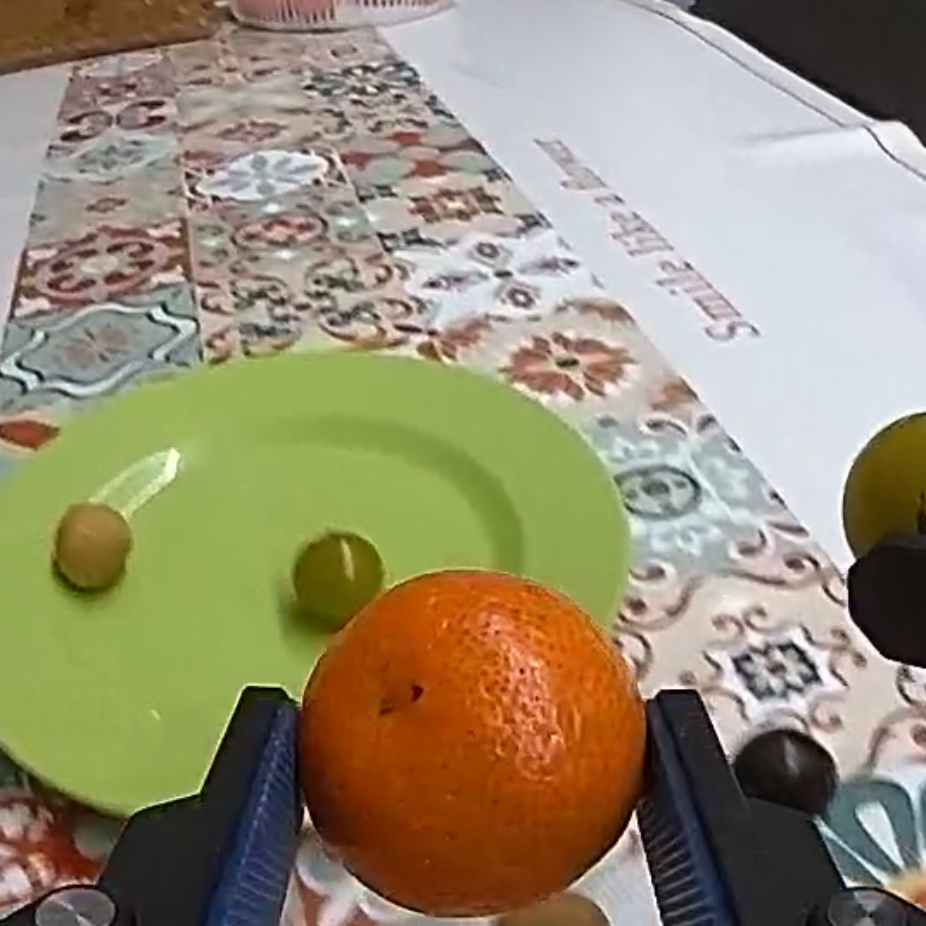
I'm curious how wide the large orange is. Roughly 3.8 centimeters.
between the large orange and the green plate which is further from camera The green plate sits farther back.
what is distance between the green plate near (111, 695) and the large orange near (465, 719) Best guess: 21.9 centimeters.
